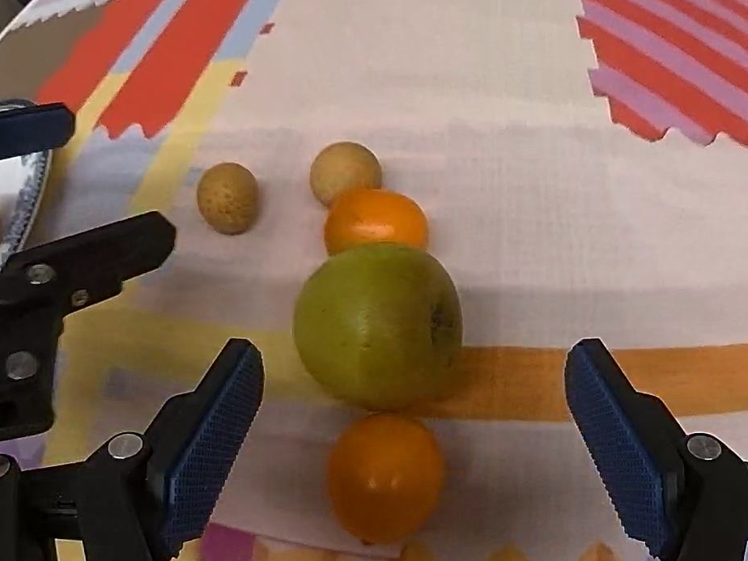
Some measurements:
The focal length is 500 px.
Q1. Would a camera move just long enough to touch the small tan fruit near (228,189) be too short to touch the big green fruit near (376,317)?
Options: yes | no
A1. no

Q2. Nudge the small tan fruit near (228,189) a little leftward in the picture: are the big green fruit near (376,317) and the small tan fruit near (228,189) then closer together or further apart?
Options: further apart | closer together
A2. further apart

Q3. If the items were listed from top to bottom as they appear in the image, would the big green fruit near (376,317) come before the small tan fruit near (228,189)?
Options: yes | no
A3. no

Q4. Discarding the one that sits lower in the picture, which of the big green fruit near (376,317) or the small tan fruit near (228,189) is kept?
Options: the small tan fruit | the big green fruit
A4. the small tan fruit

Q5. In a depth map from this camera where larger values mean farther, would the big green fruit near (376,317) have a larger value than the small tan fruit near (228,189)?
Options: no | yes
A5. no

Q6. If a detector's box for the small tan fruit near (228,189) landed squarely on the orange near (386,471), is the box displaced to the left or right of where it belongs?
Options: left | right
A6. right

